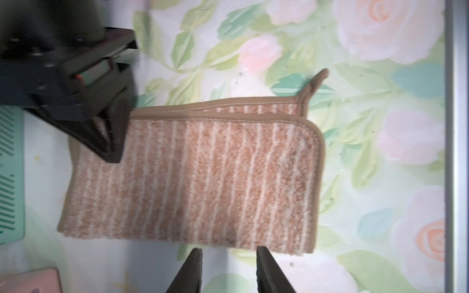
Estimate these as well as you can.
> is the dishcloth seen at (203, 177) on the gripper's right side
no
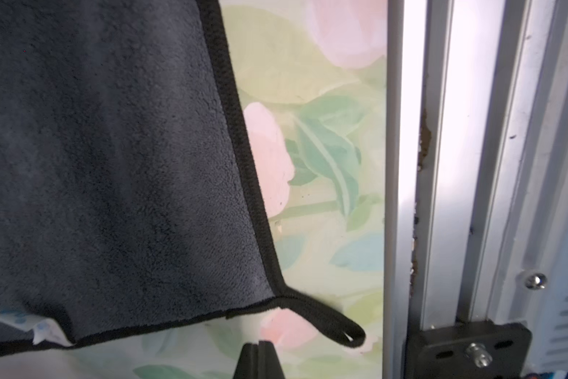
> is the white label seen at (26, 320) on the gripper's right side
no
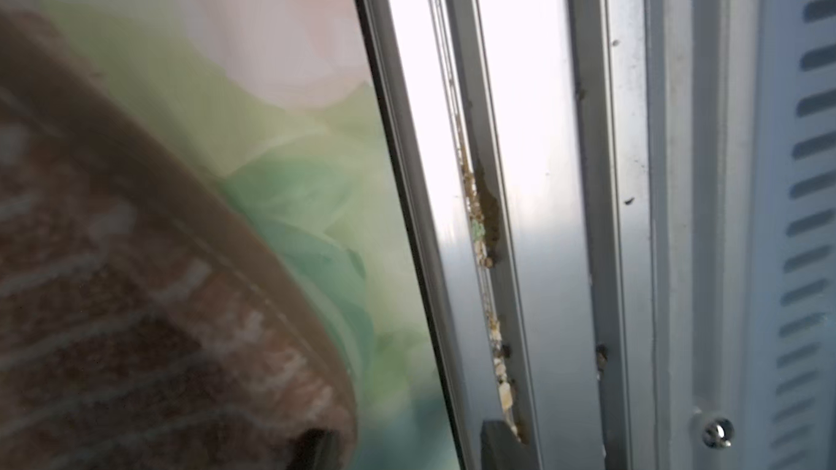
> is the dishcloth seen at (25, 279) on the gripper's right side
no
